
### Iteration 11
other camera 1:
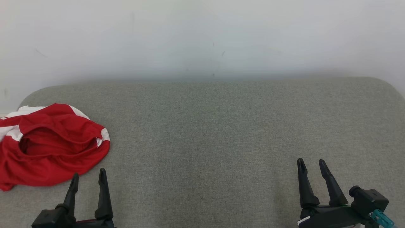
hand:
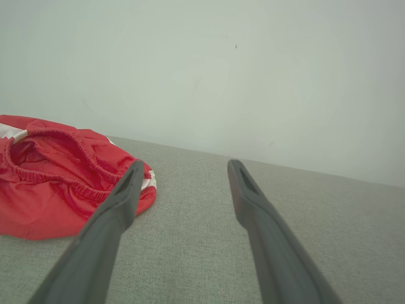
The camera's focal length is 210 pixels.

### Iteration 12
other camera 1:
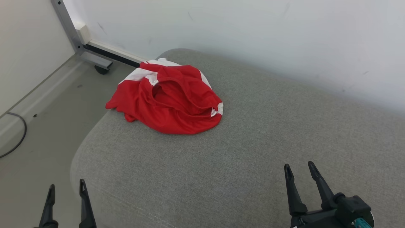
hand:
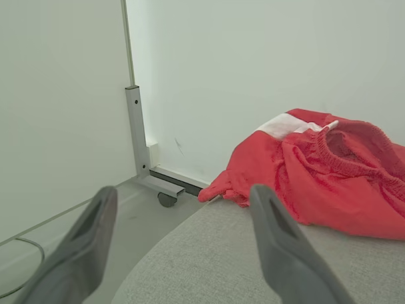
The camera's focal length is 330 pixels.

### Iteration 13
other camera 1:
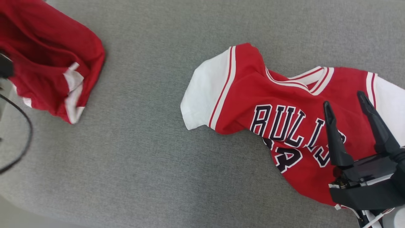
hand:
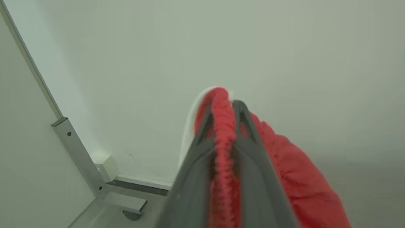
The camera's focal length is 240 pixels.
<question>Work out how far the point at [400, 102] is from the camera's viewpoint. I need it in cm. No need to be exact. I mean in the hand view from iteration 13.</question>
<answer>roughly 38 cm</answer>
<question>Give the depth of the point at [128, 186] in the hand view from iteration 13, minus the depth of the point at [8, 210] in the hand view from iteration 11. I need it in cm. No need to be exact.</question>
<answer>63 cm</answer>
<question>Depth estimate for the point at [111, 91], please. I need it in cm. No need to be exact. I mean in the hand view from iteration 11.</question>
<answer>roughly 57 cm</answer>
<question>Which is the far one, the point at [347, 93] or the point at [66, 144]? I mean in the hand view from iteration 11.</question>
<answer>the point at [347, 93]</answer>
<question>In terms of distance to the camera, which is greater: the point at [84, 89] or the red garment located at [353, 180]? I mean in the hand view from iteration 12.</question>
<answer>the point at [84, 89]</answer>
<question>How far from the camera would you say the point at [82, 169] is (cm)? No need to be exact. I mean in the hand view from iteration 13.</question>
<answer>roughly 74 cm</answer>
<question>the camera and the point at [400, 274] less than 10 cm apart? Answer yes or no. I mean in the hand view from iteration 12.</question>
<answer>no</answer>
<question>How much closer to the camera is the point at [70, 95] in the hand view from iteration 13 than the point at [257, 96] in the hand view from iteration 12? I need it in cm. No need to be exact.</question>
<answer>15 cm</answer>
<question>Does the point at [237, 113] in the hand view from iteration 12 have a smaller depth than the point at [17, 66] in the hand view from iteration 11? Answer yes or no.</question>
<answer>no</answer>
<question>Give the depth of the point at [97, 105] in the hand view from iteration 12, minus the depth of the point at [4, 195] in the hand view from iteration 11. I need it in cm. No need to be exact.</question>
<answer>66 cm</answer>
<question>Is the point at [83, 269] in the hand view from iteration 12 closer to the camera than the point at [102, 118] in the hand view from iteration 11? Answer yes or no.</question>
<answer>yes</answer>
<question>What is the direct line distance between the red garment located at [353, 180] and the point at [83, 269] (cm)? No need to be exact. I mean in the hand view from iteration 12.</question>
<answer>roughly 33 cm</answer>
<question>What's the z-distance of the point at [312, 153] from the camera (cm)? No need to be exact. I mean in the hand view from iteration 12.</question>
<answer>roughly 37 cm</answer>
